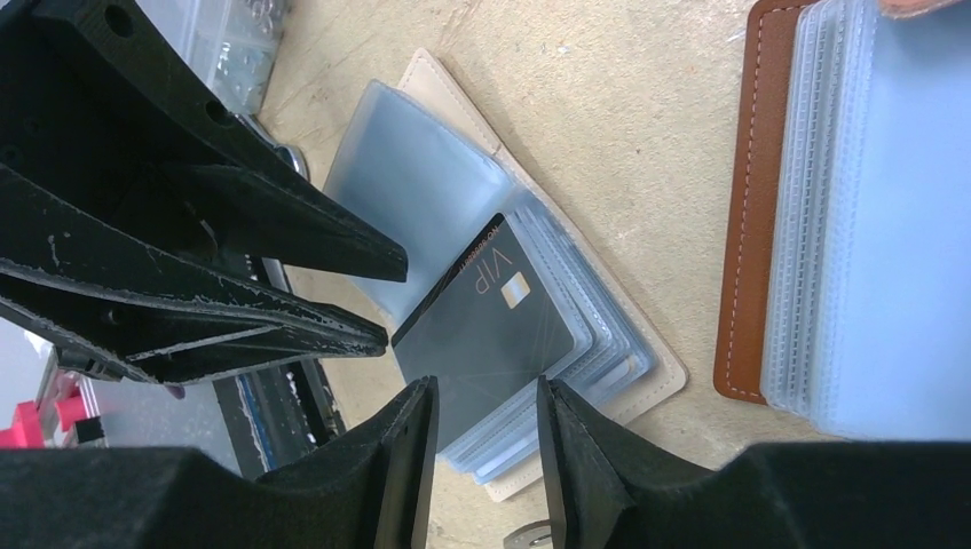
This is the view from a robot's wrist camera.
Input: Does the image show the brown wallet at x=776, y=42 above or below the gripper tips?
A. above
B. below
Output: A
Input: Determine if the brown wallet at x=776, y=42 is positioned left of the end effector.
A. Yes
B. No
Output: B
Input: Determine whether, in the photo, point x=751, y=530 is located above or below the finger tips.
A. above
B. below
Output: B
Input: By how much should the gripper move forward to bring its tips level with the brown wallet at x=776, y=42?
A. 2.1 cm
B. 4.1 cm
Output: B
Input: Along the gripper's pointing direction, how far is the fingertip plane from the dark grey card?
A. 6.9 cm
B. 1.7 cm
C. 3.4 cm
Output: C
